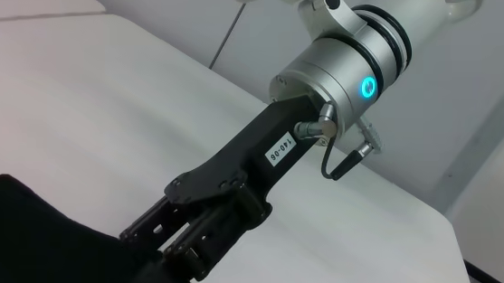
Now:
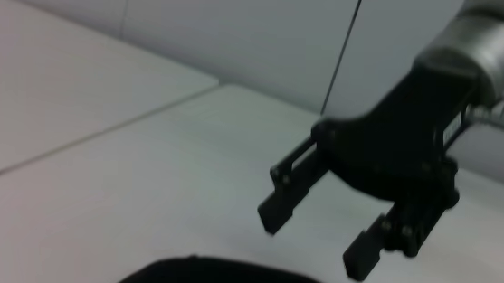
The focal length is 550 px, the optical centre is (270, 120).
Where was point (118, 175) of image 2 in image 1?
out of view
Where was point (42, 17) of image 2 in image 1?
out of view
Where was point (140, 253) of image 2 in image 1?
out of view
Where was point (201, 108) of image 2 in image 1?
[77, 31]
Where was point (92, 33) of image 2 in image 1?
out of view
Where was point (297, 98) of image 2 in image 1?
[187, 46]
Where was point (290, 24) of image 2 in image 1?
out of view
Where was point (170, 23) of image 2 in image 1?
out of view
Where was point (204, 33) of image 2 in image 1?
out of view
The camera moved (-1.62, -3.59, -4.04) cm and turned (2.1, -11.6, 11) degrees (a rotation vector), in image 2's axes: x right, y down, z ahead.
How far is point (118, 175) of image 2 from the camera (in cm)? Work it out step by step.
Same point in image 1: out of view, so can't triangulate
Estimated depth ≈ 55.3 cm
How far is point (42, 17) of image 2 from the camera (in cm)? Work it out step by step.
Same point in image 1: out of view, so can't triangulate
Estimated depth ≈ 101.5 cm
